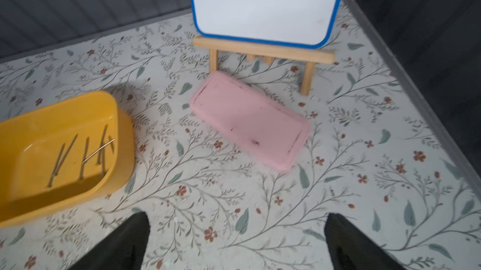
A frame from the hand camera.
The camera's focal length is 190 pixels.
fingertips to the flat pink case at (248, 123): 22 cm
